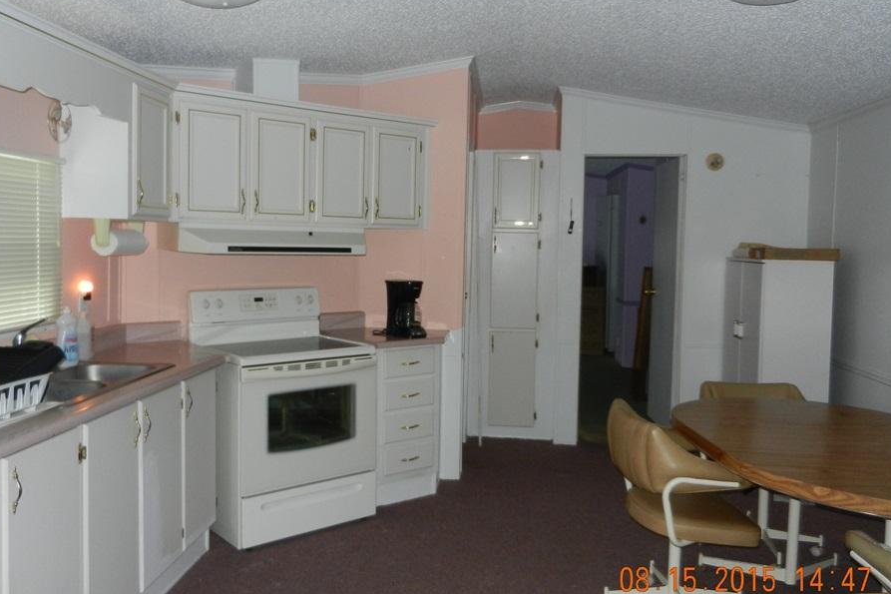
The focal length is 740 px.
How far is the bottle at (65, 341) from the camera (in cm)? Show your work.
Endpoints: (64, 307), (68, 366)
Physical size ≈ 25.5 cm
Size in the image = √((68 - 64)² + (366 - 307)²) = 59 px
Depth = focal length · physical size / size in the image = 740 · 25.5 / 59 = 319.8 cm
